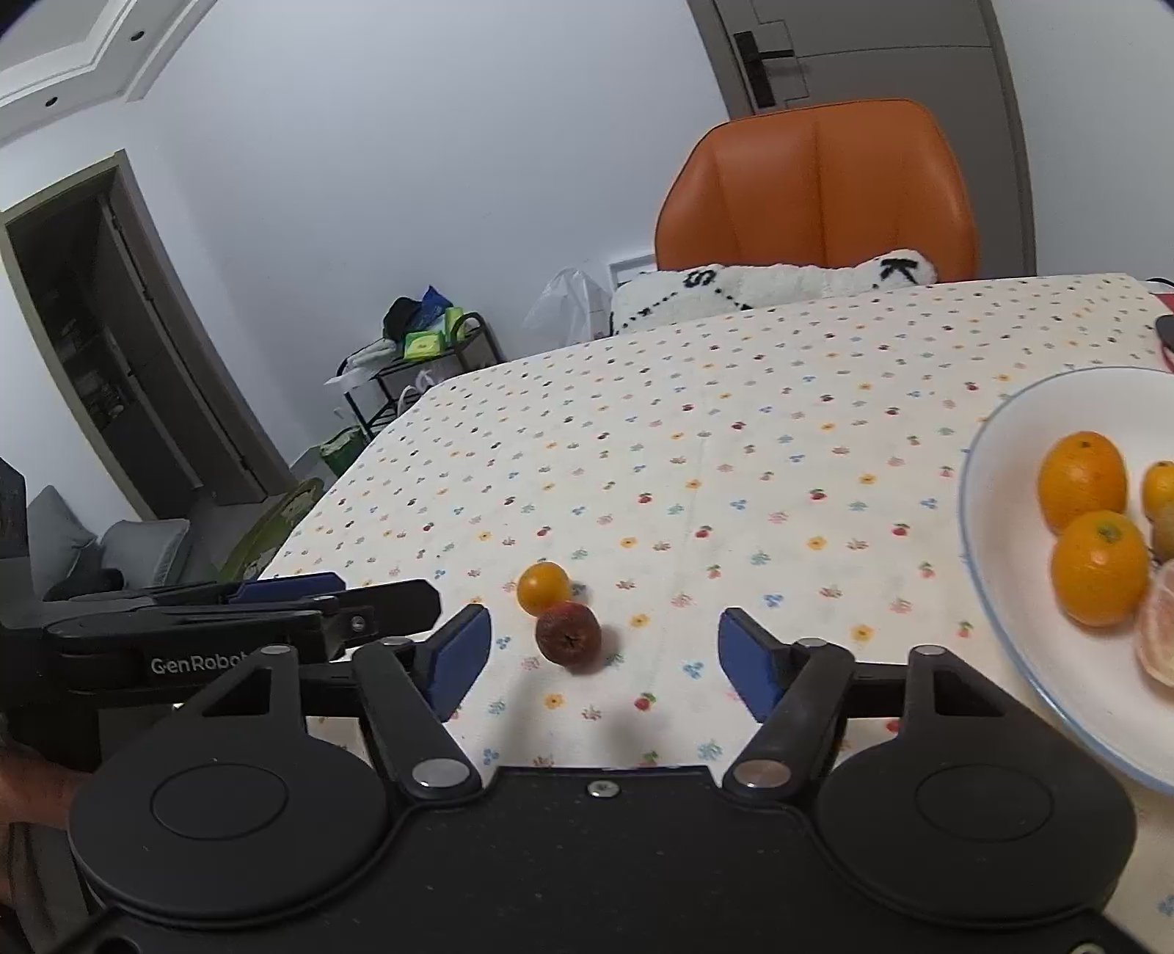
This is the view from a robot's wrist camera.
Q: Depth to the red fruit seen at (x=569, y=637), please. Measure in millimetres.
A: About 200 mm
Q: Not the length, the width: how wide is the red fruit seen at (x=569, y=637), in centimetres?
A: About 2.5 cm
